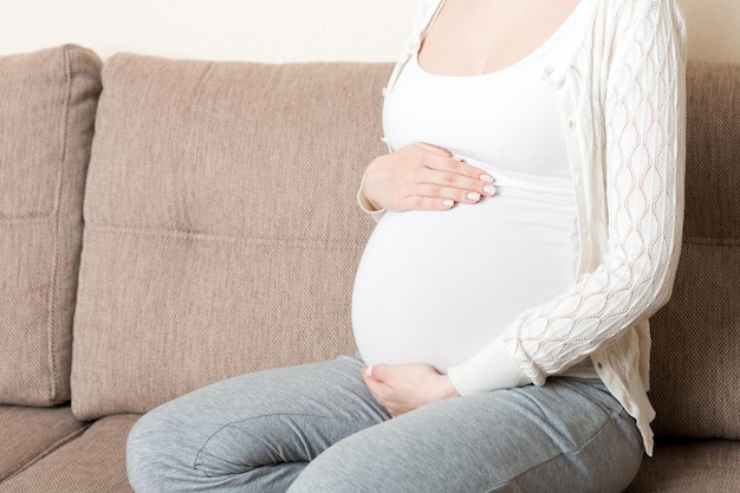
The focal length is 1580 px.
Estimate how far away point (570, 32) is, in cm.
183.3
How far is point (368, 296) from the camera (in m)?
1.95
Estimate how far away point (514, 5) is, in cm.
192.8
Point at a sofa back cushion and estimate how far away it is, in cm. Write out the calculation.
Position in the image: (218, 225)
Edges: (115, 413), (306, 65)
Size in pixels = sqrt((306 - 115)^2 + (413 - 65)^2) = 397 px
Real size ≈ 57.0 cm
Distance from the camera = focal length * real size / size in pixels = 1580 * 57.0 / 397 = 226.9 cm
